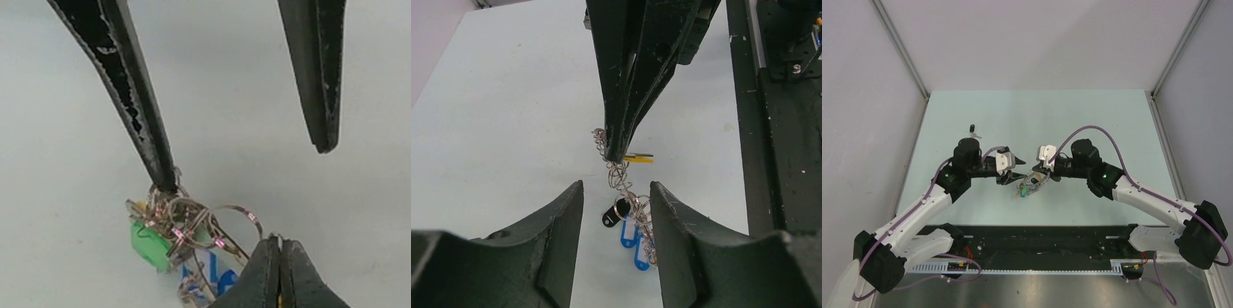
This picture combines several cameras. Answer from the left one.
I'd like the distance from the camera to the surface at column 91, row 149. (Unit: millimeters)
377
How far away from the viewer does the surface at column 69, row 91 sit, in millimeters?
394
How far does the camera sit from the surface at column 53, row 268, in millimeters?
341
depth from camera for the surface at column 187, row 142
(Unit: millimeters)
388
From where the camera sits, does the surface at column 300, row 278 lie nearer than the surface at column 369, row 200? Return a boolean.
true
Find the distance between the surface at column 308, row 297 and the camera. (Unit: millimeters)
96
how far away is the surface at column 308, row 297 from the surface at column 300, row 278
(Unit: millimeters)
11
